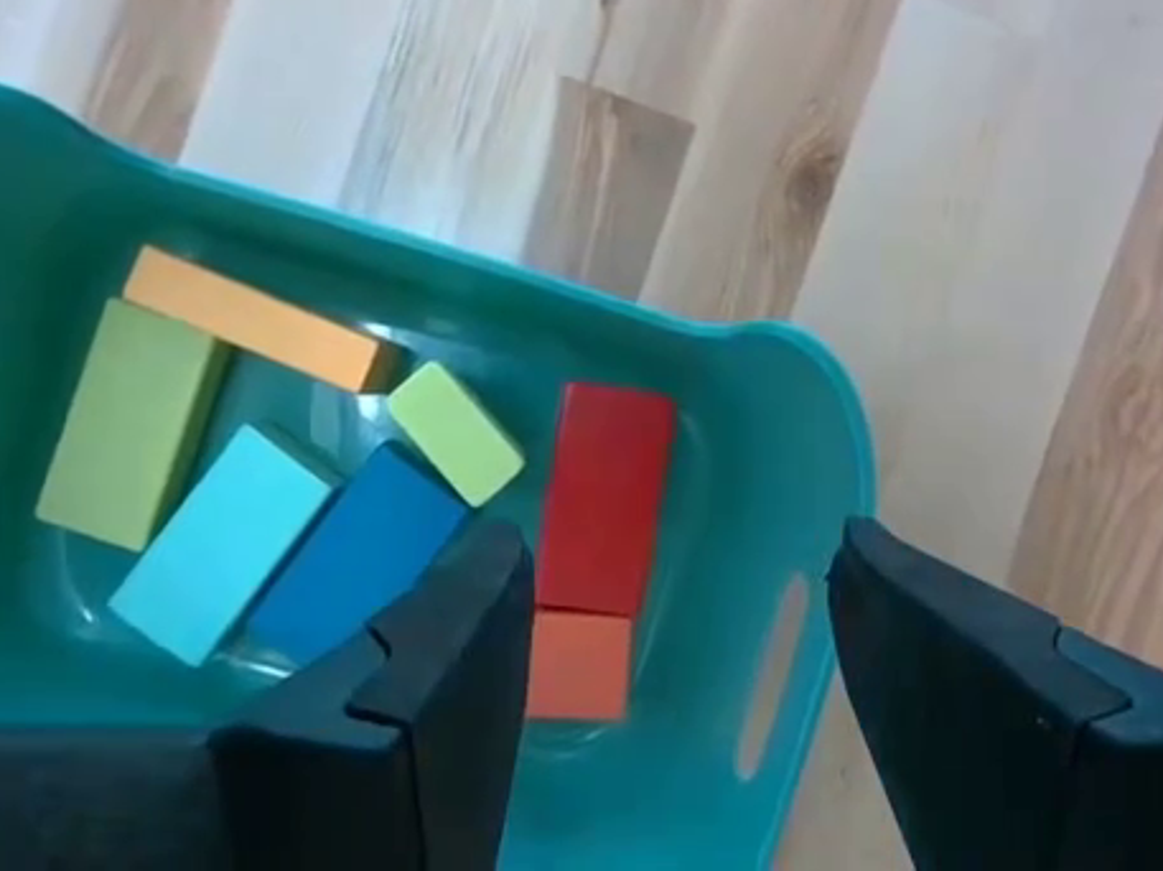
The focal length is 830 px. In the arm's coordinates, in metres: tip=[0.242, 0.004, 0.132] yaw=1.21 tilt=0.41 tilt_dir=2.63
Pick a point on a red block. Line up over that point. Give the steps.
Red block: pixel (614, 434)
Going straight down, the gripper lands at: (617, 517)
Offset right in the picture ~ -0.001 m
Offset up in the picture ~ 0.022 m
Picture right, in the arm's axes = (cos(yaw), sin(yaw)) = (cos(1.21), sin(1.21)) = (0.353, 0.936)
Picture up, in the arm's axes = (-sin(yaw), cos(yaw)) = (-0.936, 0.353)
Move = offset right * picture right + offset up * picture up = -0.001 * (0.353, 0.936) + 0.022 * (-0.936, 0.353) = (-0.021, 0.007) m
New position = tip + move = (0.242, 0.004) + (-0.021, 0.007) = (0.221, 0.011) m
Length of the move = sqrt((-0.021)**2 + 0.007**2) = 0.022 m
Lined up already (within 0.02 m)? 0.022 >= 0.02, so no
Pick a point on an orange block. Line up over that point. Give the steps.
Orange block: pixel (581, 640)
Going straight down, the gripper lands at: (617, 517)
Offset right in the picture ~ -0.009 m
Offset up in the picture ~ -0.032 m
Picture right, in the arm's axes = (cos(yaw), sin(yaw)) = (cos(1.21), sin(1.21)) = (0.353, 0.936)
Picture up, in the arm's axes = (-sin(yaw), cos(yaw)) = (-0.936, 0.353)
Move = offset right * picture right + offset up * picture up = -0.009 * (0.353, 0.936) + (-0.032) * (-0.936, 0.353) = (0.027, -0.020) m
New position = tip + move = (0.242, 0.004) + (0.027, -0.020) = (0.269, -0.016) m
Length of the move = sqrt(0.027**2 + (-0.020)**2) = 0.034 m
Lined up already (within 0.02 m)? 0.034 >= 0.02, so no
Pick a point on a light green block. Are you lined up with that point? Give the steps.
Light green block: pixel (151, 373)
Going straight down, the gripper lands at: (617, 517)
Offset right in the picture ~ -0.120 m
Offset up in the picture ~ 0.038 m
Picture right, in the arm's axes = (cos(yaw), sin(yaw)) = (cos(1.21), sin(1.21)) = (0.353, 0.936)
Picture up, in the arm's axes = (-sin(yaw), cos(yaw)) = (-0.936, 0.353)
Move = offset right * picture right + offset up * picture up = -0.120 * (0.353, 0.936) + 0.038 * (-0.936, 0.353) = (-0.078, -0.099) m
New position = tip + move = (0.242, 0.004) + (-0.078, -0.099) = (0.164, -0.095) m
Length of the move = sqrt((-0.078)**2 + (-0.099)**2) = 0.126 m
Lined up (within 0.02 m)? 0.126 >= 0.02, so no
